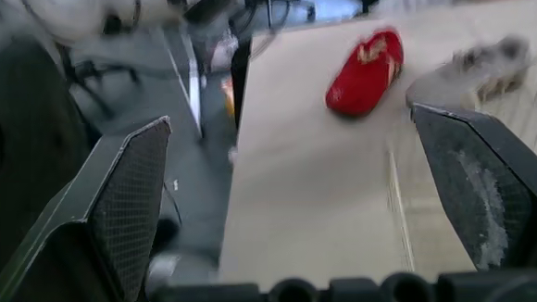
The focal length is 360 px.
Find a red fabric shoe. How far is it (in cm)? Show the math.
Location: (373, 66)
Edge pixels: (348, 59), (387, 88)
Size in pixels = √((387 - 348)² + (88 - 59)²) = 49 px
Physical size ≈ 7.1 cm
Depth = focal length × physical size / size in pixels = 360 × 7.1 / 49 = 52.2 cm
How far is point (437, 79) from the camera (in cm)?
46.2
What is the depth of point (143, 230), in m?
0.077
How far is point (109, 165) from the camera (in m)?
0.069
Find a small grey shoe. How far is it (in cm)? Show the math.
Location: (480, 73)
Edge pixels: (460, 53), (478, 104)
Size in pixels = √((478 - 460)² + (104 - 53)²) = 54 px
Physical size ≈ 7.0 cm
Depth = focal length × physical size / size in pixels = 360 × 7.0 / 54 = 46.7 cm
